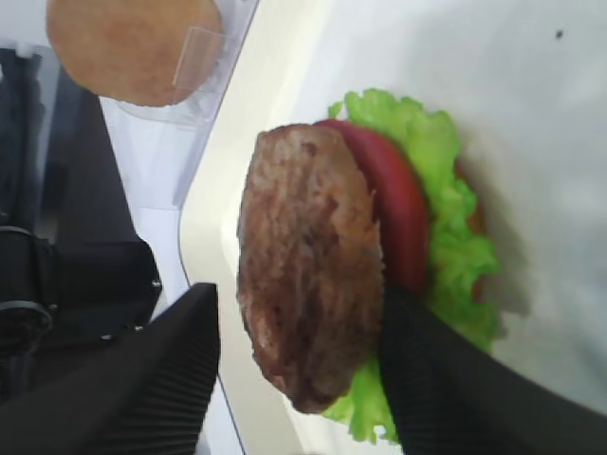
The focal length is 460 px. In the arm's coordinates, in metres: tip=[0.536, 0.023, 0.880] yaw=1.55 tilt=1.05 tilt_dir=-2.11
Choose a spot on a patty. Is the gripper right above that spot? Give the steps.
Patty: pixel (308, 314)
Spot straight below the gripper: (316, 307)
Gap right in the picture: about -0.003 m
Gap up in the picture: about -0.002 m
Picture right, in the arm's axes = (cos(yaw), sin(yaw)) = (cos(1.55), sin(1.55)) = (0.021, 1.000)
Picture up, in the arm's axes = (-sin(yaw), cos(yaw)) = (-1.000, 0.021)
Move = gap right * picture right + gap up * picture up = -0.003 * (0.021, 1.000) + (-0.002) * (-1.000, 0.021) = (0.002, -0.003) m
Goal = tip + move = (0.536, 0.023) + (0.002, -0.003) = (0.538, 0.020) m
Distance to move = sqrt(0.002^2 + (-0.003)^2) = 0.004 m
Lined up (within 0.02 m)? 0.004 < 0.02, so yes
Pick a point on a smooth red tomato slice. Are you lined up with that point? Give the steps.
Smooth red tomato slice: pixel (398, 213)
Spot straight below the gripper: (316, 307)
Gap right in the picture: about 0.009 m
Gap up in the picture: about 0.026 m
Picture right, in the arm's axes = (cos(yaw), sin(yaw)) = (cos(1.55), sin(1.55)) = (0.021, 1.000)
Picture up, in the arm's axes = (-sin(yaw), cos(yaw)) = (-1.000, 0.021)
Move = gap right * picture right + gap up * picture up = 0.009 * (0.021, 1.000) + 0.026 * (-1.000, 0.021) = (-0.026, 0.010) m
Goal = tip + move = (0.536, 0.023) + (-0.026, 0.010) = (0.510, 0.033) m
Distance to move = sqrt((-0.026)^2 + 0.010^2) = 0.028 m
Lined up (within 0.02 m)? 0.028 >= 0.02, so no
